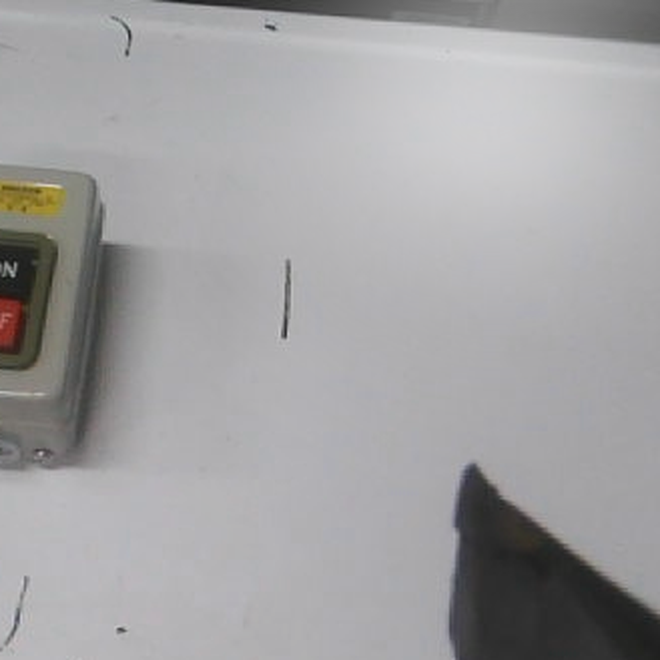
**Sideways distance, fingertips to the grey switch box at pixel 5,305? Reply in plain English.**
6.5 cm to the left, roughly.

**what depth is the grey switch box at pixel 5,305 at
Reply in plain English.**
Roughly 32.4 cm from the viewpoint.

